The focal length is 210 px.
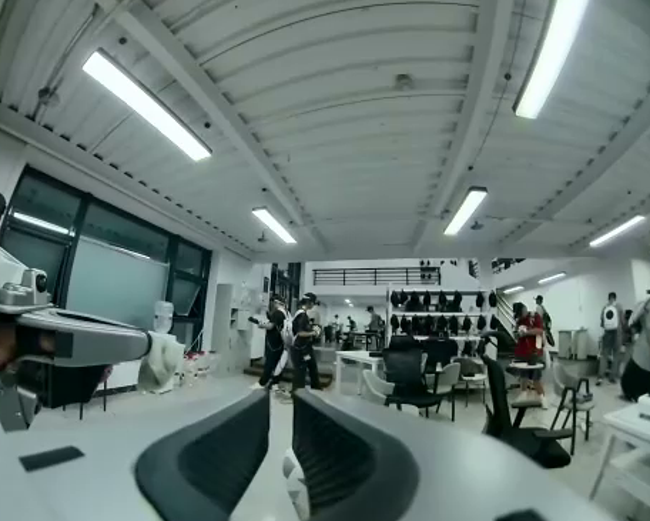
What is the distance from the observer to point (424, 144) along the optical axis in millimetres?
1959

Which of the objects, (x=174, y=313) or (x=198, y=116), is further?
(x=174, y=313)

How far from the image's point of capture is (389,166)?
90.54 inches

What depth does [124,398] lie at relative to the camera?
1552mm

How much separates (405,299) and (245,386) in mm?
3138

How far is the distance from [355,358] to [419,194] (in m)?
2.410

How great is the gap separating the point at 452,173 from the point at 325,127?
1338 mm

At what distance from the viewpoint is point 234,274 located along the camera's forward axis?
441.4cm

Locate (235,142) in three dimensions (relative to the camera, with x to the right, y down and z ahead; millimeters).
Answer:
(-743, -1071, 1681)

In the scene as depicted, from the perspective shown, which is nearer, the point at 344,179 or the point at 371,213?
the point at 344,179

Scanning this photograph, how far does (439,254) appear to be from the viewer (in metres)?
4.307

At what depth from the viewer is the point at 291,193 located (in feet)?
9.056

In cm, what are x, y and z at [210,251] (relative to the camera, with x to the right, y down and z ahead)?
(-241.8, -22.7, 412.8)

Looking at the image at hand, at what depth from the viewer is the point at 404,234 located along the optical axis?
13.350 feet

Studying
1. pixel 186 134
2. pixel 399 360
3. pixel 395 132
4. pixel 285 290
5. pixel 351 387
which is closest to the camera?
pixel 186 134

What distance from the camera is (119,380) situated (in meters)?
1.714

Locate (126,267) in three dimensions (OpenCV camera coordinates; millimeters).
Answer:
(-2934, 28, 2354)

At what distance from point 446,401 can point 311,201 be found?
12.094 ft

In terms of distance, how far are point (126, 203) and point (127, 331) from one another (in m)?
3.475

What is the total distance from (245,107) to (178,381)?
3.563 metres

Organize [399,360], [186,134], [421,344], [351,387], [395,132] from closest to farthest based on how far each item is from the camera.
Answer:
1. [186,134]
2. [395,132]
3. [399,360]
4. [421,344]
5. [351,387]

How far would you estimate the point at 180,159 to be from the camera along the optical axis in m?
1.964

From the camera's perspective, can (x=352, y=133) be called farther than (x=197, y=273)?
No
